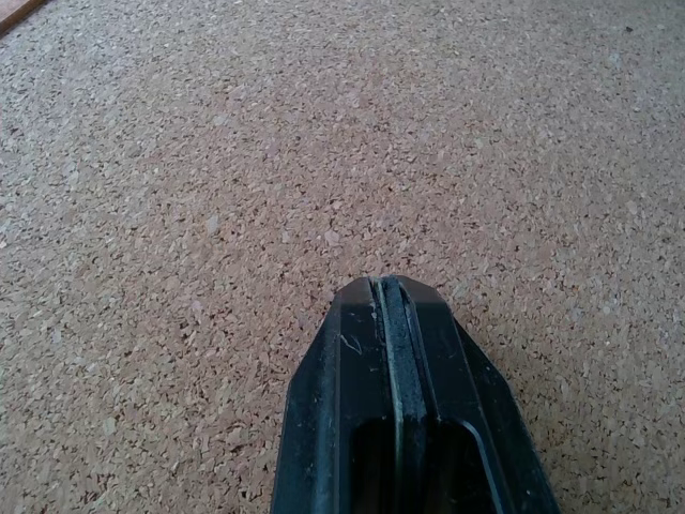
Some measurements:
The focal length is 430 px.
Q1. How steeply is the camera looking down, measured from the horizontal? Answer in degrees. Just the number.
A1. 62

